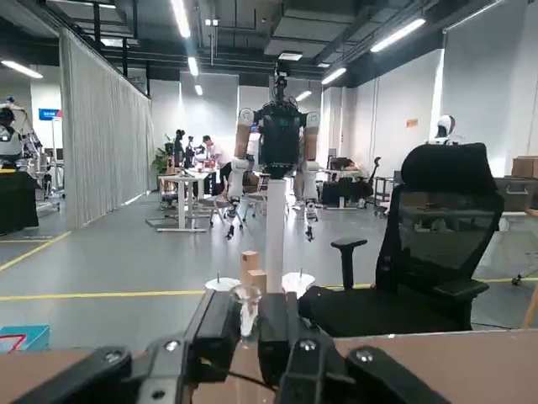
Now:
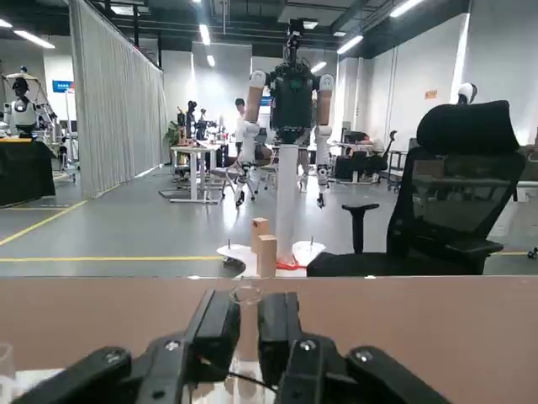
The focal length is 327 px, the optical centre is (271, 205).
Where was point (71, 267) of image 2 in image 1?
[53, 305]
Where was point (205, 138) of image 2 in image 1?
[193, 165]
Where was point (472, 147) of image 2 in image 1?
[454, 187]
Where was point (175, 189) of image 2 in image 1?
[162, 218]
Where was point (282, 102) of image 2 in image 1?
[270, 139]
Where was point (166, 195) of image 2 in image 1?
[153, 224]
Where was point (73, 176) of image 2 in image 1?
[57, 205]
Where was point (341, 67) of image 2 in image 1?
[326, 96]
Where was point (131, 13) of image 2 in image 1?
[120, 45]
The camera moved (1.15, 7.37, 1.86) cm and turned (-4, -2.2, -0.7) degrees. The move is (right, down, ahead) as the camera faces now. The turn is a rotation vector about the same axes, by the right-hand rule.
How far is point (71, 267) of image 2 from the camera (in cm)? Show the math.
Same point in image 1: (53, 305)
Lens distortion: small
Without the rotation = (53, 305) rotated by (4, 2.2, 0.7) degrees = (73, 276)
Disparity in y = 276 − 267 = 9 px, too small to triangulate
Depth by eye ≈ 232.4 cm
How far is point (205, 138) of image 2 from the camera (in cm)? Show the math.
Same point in image 1: (193, 165)
Lens distortion: small
Without the rotation = (193, 165) rotated by (4, 2.2, 0.7) degrees = (206, 141)
Disparity in y = 141 − 138 = 3 px, too small to triangulate
Depth by eye ≈ 587.7 cm
